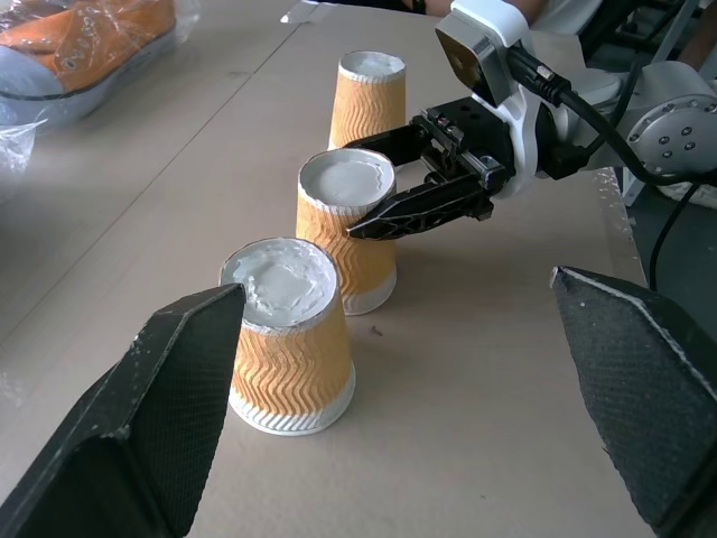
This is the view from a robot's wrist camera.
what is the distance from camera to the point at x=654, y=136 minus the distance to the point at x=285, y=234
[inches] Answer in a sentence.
Depth difference is -2.8 in.
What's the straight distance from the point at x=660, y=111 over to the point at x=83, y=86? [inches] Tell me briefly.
Close to 18.1 in.
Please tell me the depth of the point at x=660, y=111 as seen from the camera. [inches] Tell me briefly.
10.1 in.
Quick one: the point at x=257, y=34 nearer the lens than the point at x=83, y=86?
No.
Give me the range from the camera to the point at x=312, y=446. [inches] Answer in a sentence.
It's 8.9 in away.
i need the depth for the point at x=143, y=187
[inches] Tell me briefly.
14.2 in or so.
